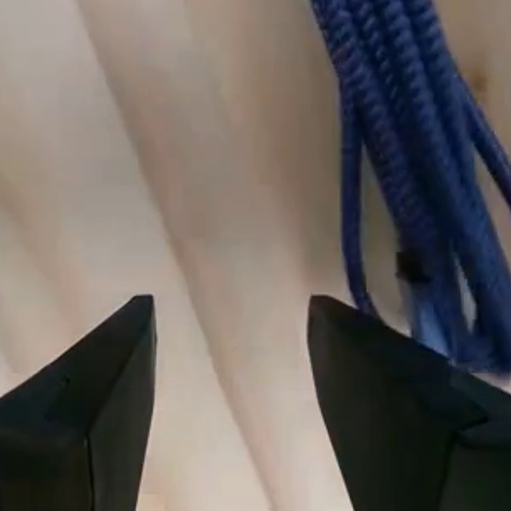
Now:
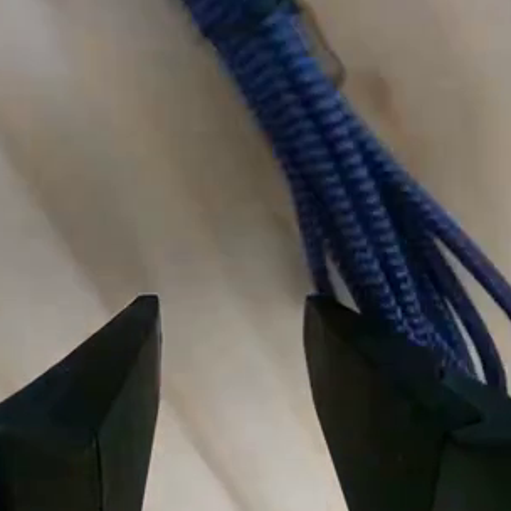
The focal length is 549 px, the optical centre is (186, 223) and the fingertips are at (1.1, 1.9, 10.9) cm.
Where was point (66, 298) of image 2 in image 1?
[141, 239]
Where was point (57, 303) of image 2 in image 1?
[133, 242]
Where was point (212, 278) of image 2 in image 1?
[277, 245]
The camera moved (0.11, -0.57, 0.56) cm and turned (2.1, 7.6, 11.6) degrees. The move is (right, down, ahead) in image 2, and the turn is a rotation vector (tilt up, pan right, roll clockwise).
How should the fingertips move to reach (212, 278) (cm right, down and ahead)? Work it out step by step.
In image 1: (277, 245)
Lens distortion: small
With the camera's turn undone = (277, 245) rotated by (-2.1, -7.6, -11.6) degrees = (208, 253)
Disparity in y = 253 − 278 = -25 px
Pixels from centre = 253 − 223 = 30 px
Depth = (focal length × move down − pixels from centre × move ahead) / disparity = (549 × (-0.57) − 30 × 0.56) / (-25) = (-312.93 − 16.8) / (-25) = -329.73 / (-25) = 13.2 cm
Right of the camera = (x − centre x) × depth / focal length = (212 − 186) × 13.2 / 549 = 0.6 cm
Down from the camera = (y − centre y) × depth / focal length = (278 − 223) × 13.2 / 549 = 1.3 cm
Offset = (right, down, depth) − fingertips = (0.6, 1.3, 13.2) − (1.1, 1.9, 10.9) = (-0.5, -0.6, 2.3) cm
Would the fingertips close on that exact spot? no
